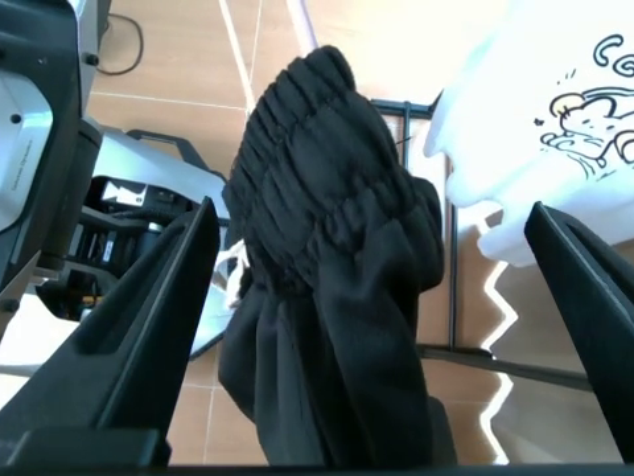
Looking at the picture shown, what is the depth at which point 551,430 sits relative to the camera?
0.941 m

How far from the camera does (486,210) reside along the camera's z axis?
1.304m

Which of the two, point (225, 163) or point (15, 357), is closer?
point (15, 357)

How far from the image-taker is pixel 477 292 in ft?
4.230

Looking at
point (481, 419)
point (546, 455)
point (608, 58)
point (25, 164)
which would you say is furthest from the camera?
point (481, 419)

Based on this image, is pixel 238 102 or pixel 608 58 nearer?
pixel 608 58

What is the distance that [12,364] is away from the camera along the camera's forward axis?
94.9 centimetres

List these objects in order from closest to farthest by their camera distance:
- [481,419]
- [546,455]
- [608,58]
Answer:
[608,58] < [546,455] < [481,419]

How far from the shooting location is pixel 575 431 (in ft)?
2.843

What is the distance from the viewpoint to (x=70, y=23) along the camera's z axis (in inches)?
14.81

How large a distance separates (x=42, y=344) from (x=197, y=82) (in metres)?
0.865

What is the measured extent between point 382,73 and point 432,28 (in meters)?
0.247

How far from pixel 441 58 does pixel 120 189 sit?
1.066 metres

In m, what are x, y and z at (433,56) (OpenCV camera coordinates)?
(0.391, -0.605, 1.390)

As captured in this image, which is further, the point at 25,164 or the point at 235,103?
the point at 235,103

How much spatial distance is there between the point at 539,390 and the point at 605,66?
0.795 m

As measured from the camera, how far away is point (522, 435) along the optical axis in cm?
104.0

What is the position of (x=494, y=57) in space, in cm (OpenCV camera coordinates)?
(29.4, -29.8, 68.2)

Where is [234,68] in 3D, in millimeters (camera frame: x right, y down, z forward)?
(-263, -548, 1383)

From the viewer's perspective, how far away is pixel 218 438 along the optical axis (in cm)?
121.6

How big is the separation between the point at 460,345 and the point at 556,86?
830mm

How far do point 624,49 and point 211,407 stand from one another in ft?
4.035

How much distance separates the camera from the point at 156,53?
4.508 feet
